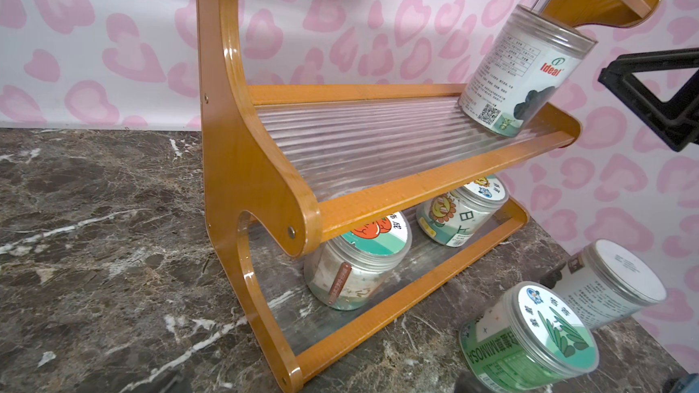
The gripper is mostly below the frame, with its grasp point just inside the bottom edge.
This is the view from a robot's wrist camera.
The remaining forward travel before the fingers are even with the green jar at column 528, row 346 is 11.2 centimeters.
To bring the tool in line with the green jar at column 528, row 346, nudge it right.
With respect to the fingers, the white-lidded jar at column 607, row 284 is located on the right.
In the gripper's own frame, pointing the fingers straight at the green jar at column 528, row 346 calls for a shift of 18.9 centimeters to the right and 10.8 centimeters down.
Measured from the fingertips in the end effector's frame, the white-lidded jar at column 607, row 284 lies 34.2 centimeters to the right, 10.9 centimeters down and 19.8 centimeters forward.
